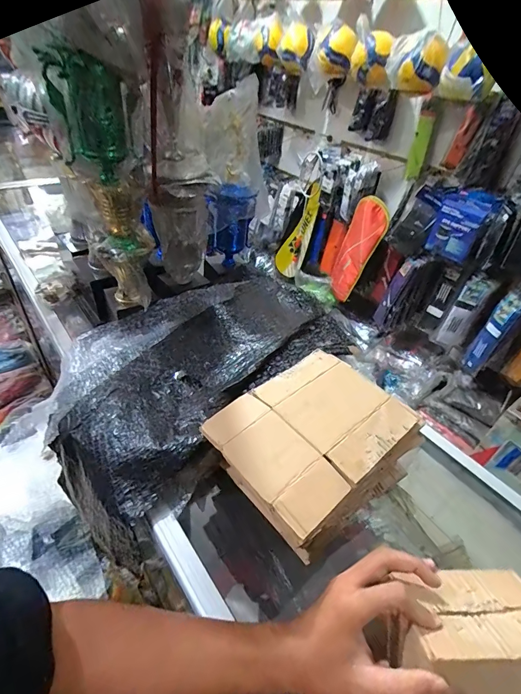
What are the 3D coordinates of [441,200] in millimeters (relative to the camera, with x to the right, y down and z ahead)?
(793, -642, 1564)

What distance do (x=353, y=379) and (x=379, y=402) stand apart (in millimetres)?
45

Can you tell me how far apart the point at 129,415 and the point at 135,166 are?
36.2cm

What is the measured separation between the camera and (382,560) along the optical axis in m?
0.332

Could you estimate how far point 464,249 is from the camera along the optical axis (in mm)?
1595

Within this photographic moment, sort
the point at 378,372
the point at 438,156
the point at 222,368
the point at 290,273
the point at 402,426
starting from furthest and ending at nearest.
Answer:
1. the point at 290,273
2. the point at 378,372
3. the point at 438,156
4. the point at 222,368
5. the point at 402,426

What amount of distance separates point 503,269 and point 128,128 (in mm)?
1624

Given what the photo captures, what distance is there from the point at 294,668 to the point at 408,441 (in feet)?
0.818

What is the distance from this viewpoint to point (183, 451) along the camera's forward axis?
1.493 feet

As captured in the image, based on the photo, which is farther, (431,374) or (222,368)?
(431,374)

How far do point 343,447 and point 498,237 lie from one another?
1.530 meters

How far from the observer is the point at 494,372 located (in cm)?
175.2

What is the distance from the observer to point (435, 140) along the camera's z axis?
65.09 inches

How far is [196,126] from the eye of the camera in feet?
2.028

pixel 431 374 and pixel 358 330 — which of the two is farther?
pixel 358 330

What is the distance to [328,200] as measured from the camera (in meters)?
2.037

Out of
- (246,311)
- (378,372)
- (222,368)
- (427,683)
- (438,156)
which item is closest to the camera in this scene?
(427,683)

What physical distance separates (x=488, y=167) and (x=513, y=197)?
0.750 feet

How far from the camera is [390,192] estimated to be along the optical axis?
1934 millimetres

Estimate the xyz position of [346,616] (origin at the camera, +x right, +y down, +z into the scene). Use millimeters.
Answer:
(74, 233, 308)

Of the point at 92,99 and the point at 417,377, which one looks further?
the point at 417,377

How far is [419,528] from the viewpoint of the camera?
0.659m

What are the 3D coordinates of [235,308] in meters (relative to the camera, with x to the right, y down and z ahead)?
(-0.046, -0.071, 0.652)
